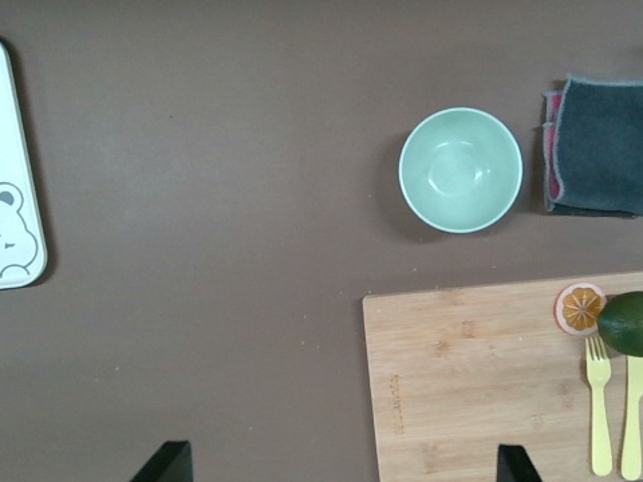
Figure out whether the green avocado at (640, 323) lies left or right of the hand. Right.
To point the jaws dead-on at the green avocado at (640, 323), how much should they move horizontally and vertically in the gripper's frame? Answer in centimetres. Right by 26 centimetres; down by 3 centimetres.
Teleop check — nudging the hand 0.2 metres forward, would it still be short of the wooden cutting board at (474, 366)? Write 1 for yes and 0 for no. 1
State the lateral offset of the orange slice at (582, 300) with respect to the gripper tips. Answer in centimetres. Right by 23 centimetres.
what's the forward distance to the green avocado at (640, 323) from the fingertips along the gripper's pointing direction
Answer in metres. About 0.34 metres.
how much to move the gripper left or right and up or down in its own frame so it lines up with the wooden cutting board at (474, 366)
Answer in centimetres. Right by 11 centimetres; down by 9 centimetres.
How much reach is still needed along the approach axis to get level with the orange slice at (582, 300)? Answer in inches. About 15 inches.
